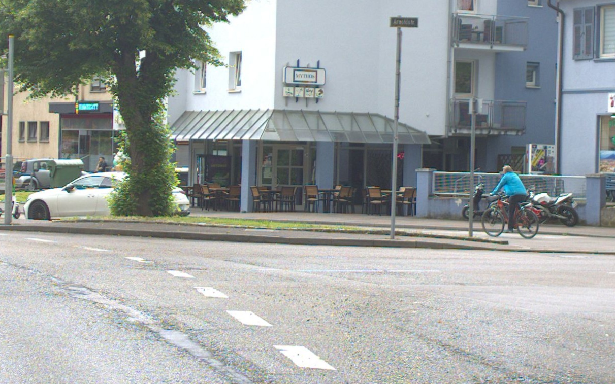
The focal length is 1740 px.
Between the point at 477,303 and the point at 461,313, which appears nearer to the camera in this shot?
the point at 461,313

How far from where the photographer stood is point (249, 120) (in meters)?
58.3

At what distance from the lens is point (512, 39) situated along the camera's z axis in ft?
199

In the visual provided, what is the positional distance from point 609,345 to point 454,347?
5.02 feet

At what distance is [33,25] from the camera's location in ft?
126

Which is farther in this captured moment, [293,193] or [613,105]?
[293,193]

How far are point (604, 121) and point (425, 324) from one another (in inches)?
1516

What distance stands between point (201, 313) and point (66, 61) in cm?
2226

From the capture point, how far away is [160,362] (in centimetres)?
1247

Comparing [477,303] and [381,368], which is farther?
[477,303]

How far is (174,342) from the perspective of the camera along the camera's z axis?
45.7 ft

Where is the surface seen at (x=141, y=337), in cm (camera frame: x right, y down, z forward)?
(-136, 118, 1425)

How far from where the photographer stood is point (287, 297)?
62.0ft

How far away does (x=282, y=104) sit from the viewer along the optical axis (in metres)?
56.8

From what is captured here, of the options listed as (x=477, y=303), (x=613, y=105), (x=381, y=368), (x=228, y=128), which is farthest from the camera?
(x=228, y=128)

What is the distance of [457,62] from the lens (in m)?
58.5

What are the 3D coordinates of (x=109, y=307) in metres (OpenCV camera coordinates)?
(-1.90, 1.11, 16.74)

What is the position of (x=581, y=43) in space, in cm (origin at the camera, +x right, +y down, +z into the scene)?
(859, -462, 5486)

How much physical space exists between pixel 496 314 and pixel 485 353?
3.83 metres

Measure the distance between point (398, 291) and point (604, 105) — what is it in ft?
113

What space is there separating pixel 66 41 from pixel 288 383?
2697 centimetres

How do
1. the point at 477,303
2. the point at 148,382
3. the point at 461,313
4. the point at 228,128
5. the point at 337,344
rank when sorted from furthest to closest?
the point at 228,128
the point at 477,303
the point at 461,313
the point at 337,344
the point at 148,382

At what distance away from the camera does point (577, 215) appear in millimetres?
48387
